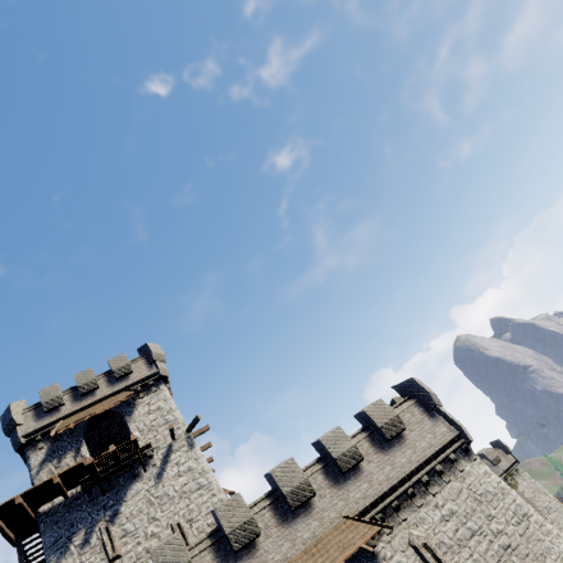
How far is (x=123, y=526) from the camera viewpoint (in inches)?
913

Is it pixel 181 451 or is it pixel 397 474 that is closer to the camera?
pixel 397 474

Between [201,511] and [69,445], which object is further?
[69,445]

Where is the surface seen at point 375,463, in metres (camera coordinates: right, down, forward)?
(4.30, 9.06, 21.20)

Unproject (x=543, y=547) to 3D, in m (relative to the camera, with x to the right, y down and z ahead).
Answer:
(10.74, 11.36, 19.59)

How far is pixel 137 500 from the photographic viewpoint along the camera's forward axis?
24236mm

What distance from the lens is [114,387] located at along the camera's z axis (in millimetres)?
29286

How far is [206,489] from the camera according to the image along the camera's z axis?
82.4ft

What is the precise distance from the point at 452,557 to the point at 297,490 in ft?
21.9

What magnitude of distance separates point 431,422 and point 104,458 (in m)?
18.9

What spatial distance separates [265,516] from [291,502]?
4.21 feet

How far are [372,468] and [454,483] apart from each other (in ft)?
12.6

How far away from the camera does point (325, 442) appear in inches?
837

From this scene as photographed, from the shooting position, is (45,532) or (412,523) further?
(45,532)

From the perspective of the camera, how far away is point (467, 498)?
68.2 ft

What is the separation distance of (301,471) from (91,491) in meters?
13.5

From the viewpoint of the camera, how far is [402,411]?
2348 cm

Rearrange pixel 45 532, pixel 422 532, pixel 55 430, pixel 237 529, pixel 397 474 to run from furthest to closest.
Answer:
pixel 55 430 > pixel 45 532 > pixel 397 474 > pixel 422 532 > pixel 237 529

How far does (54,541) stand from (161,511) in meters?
5.94

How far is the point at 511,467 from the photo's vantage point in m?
56.0

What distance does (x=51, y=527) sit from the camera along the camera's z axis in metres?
22.7

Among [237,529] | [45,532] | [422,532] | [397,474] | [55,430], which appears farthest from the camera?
[55,430]

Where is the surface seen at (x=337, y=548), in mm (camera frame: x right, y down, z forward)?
(2051, 11080, 17887)
